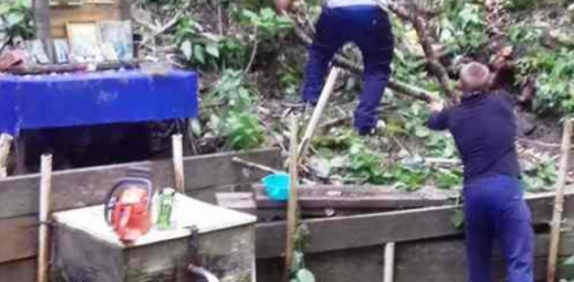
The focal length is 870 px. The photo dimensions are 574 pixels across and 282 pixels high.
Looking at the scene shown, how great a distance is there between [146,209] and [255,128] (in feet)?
5.74

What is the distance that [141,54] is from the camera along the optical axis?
6.48m

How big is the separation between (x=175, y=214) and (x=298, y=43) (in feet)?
9.84

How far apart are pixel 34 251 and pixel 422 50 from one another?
14.0 ft

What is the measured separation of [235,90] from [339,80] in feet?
4.39

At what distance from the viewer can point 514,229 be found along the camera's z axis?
5.01m

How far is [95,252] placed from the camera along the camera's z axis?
4.50 m

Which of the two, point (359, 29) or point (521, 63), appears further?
point (521, 63)

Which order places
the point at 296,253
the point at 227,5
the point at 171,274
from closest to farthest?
the point at 171,274, the point at 296,253, the point at 227,5

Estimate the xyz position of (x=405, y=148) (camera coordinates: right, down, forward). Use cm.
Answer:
(93, 6, 678)

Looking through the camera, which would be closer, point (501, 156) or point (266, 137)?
point (501, 156)

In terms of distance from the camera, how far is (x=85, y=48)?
5.80 m

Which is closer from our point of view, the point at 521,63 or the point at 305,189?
the point at 305,189

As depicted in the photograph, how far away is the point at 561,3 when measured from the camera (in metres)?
8.51

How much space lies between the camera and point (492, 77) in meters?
5.28

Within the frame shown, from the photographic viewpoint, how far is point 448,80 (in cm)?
762

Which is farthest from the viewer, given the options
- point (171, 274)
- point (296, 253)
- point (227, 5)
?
point (227, 5)

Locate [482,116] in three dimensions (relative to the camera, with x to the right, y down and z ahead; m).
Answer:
(1.15, -0.14, 5.02)

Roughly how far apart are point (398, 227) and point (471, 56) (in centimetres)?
307

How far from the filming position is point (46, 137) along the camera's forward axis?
18.2ft

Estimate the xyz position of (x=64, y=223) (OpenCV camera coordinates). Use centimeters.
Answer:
(-119, 44, 477)

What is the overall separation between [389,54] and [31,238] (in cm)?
280

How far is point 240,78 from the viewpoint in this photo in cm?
665
